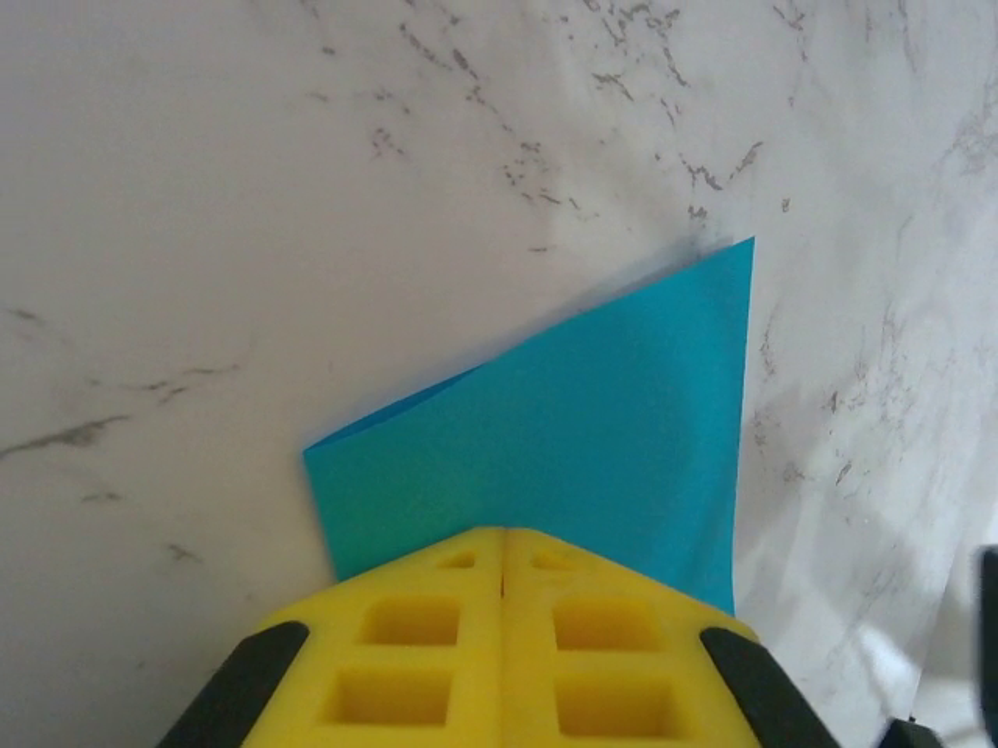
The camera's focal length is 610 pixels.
- end effector lateral offset to the thin turquoise paper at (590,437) (cm): right by 1.4
- the thin turquoise paper along-axis offset from the fingertips (cm): 1.6
- Wrist image vertical direction from the gripper axis for the thin turquoise paper: up
